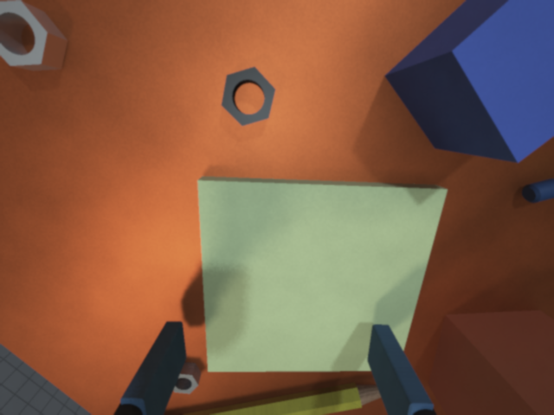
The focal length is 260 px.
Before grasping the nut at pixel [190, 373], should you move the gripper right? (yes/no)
No
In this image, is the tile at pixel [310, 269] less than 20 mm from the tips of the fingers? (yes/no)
No
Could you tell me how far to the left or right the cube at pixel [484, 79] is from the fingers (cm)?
right 4.9
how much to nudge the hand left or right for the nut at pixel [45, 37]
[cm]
left 6.8
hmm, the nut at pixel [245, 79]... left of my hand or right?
left
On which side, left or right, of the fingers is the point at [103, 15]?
left
